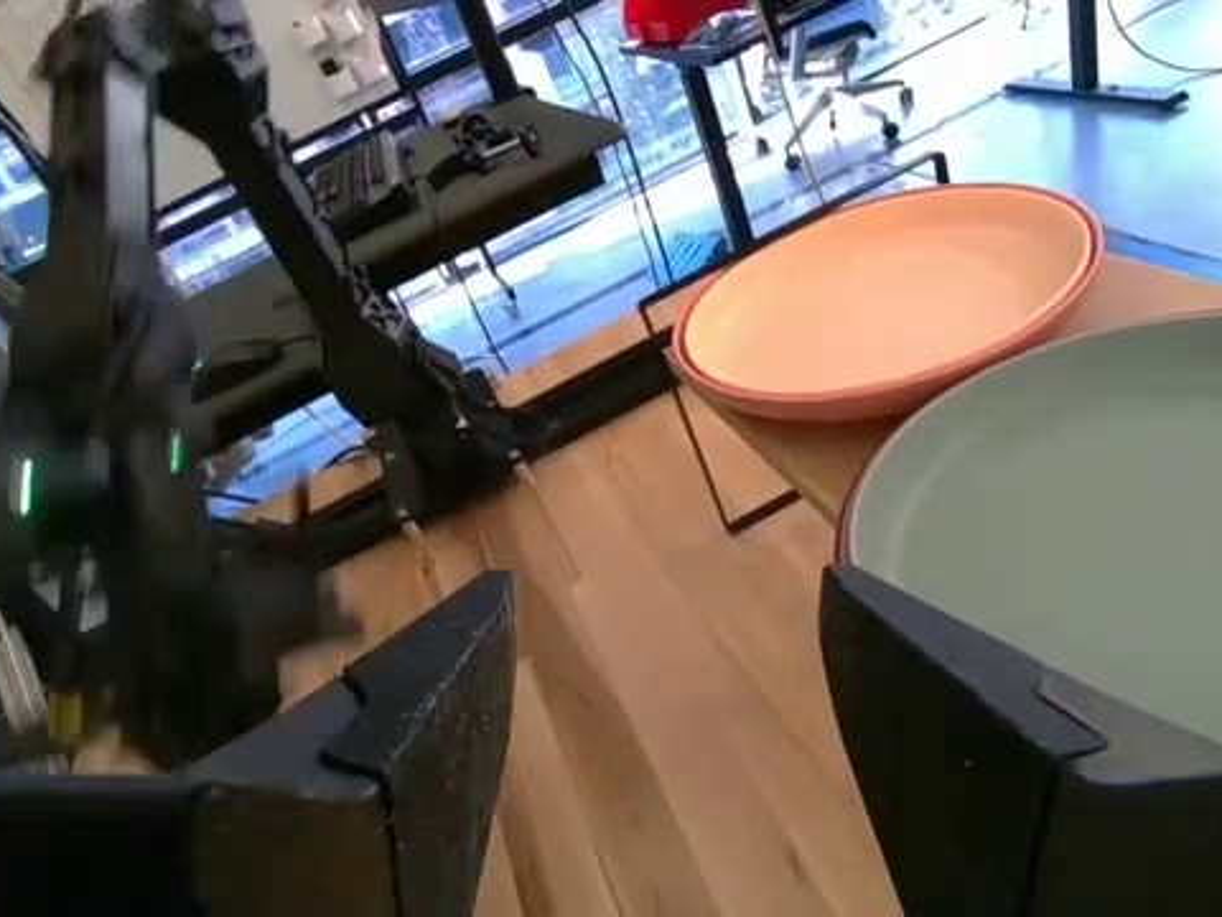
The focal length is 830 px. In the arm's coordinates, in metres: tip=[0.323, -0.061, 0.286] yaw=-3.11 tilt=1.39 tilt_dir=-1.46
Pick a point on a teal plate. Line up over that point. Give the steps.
Teal plate: pixel (1141, 510)
Where the gripper would land: below the image
Error right in the image ≈ 0.124 m
Error up in the image ≈ 0.134 m
Image right, in the arm's axes = (cos(yaw), sin(yaw)) = (cos(-3.11), sin(-3.11)) = (-1.000, -0.032)
Image up, in the arm's axes = (-sin(yaw), cos(yaw)) = (0.032, -1.000)
Move = error right × image right + error up × image up = 0.124 × (-1.000, -0.032) + 0.134 × (0.032, -1.000) = (-0.120, -0.138) m
Target = tip + move = (0.323, -0.061) + (-0.120, -0.138) = (0.203, -0.199) m
Length of the move = √((-0.120)² + (-0.138)²) = 0.183 m
Lined up already (within 0.02 m)? 0.183 ≥ 0.02, so no
